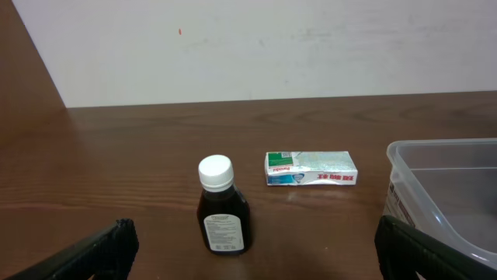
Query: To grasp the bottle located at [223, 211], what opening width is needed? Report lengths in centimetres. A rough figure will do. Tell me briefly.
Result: Side to side, the width of the bottle located at [223, 211] is about 5 centimetres.
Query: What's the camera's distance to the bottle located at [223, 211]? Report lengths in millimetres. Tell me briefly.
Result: The estimated depth of the bottle located at [223, 211] from the camera is 233 millimetres.
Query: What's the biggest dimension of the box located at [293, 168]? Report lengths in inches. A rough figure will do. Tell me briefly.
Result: The object referred to as the box located at [293, 168] is roughly 5 inches long.
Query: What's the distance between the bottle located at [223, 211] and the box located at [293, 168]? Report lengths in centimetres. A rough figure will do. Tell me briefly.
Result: Straight-line distance, the bottle located at [223, 211] to the box located at [293, 168]: 14 centimetres.
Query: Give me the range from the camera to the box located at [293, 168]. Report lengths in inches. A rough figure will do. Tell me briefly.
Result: The depth of the box located at [293, 168] is 13 inches.
